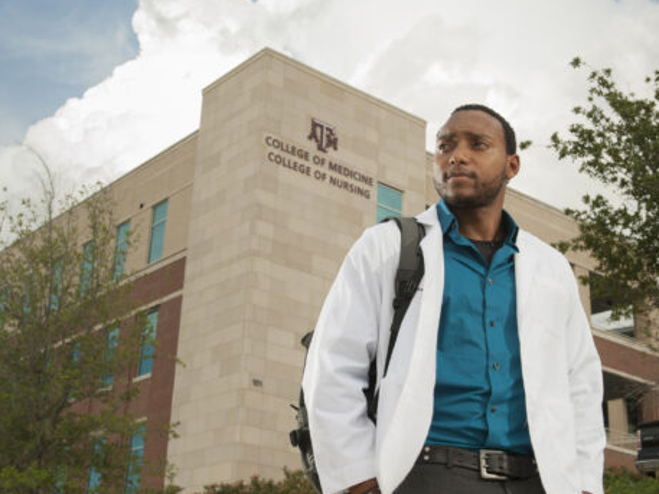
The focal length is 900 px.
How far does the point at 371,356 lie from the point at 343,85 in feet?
82.2

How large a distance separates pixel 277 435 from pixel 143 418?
5.15m

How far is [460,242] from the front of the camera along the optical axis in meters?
3.45

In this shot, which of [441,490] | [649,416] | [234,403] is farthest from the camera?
[649,416]

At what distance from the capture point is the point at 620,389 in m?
37.2

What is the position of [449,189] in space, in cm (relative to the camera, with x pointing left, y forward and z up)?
(-47, 352, 22)

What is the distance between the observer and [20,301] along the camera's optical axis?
1720cm

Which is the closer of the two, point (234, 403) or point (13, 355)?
point (13, 355)

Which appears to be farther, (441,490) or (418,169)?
(418,169)

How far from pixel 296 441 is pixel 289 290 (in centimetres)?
2120

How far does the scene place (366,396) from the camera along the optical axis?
3171mm

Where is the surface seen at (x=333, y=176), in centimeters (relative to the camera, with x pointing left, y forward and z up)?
(-13, 2646, 207)

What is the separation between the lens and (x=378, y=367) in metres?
3.17

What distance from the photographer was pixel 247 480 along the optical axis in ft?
71.1

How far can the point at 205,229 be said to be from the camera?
2626cm

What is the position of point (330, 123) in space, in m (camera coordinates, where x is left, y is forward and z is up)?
(-0.04, 26.97, 3.71)

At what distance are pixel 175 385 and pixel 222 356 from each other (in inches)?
91.1

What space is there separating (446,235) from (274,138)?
73.4 feet

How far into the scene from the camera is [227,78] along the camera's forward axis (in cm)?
2749

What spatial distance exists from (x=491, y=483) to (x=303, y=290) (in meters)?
21.7

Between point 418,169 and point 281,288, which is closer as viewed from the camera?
point 281,288

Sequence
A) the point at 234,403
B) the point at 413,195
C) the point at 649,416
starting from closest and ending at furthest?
the point at 234,403 → the point at 413,195 → the point at 649,416

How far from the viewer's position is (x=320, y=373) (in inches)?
119
